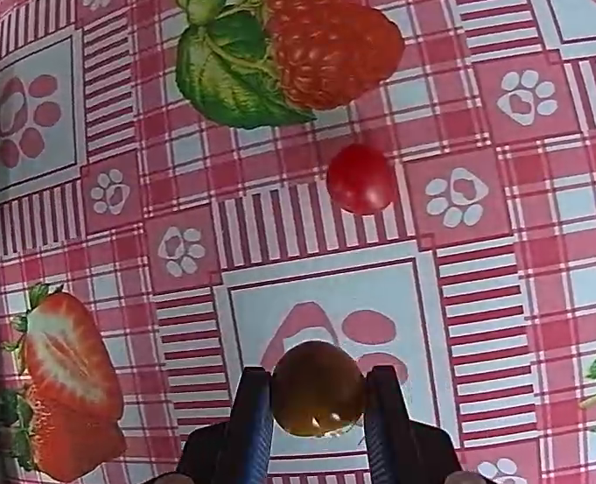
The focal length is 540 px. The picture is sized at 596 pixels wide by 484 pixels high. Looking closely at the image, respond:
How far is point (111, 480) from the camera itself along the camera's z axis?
0.659ft

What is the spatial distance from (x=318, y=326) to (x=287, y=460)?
0.05 m

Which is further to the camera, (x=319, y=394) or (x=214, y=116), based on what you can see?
(x=214, y=116)

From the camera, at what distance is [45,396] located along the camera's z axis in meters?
0.21

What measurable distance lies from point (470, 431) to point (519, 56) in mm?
122

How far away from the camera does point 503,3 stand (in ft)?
0.52

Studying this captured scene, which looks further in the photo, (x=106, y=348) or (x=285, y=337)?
(x=106, y=348)

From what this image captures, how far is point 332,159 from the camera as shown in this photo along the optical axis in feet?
0.58

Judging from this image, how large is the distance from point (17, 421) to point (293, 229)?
0.16 metres

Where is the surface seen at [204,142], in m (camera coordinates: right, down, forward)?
(-0.034, -0.036, 0.191)

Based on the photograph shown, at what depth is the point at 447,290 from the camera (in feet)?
0.53

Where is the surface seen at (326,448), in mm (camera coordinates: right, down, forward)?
(10, 70, 173)

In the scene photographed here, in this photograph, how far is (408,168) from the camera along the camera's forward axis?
0.17 metres

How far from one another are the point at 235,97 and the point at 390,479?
144 mm

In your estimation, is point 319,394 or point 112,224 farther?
point 112,224

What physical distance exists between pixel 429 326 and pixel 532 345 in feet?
0.11

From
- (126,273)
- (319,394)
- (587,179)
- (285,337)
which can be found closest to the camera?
(319,394)

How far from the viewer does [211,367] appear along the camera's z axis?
188 millimetres

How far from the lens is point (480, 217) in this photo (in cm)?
16.0

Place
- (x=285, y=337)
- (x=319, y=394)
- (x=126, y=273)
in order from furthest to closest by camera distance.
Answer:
(x=126, y=273), (x=285, y=337), (x=319, y=394)

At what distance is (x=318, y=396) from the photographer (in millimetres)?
121

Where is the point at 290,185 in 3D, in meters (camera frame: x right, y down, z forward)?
(-0.003, -0.019, 0.180)

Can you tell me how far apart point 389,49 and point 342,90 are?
0.02 metres
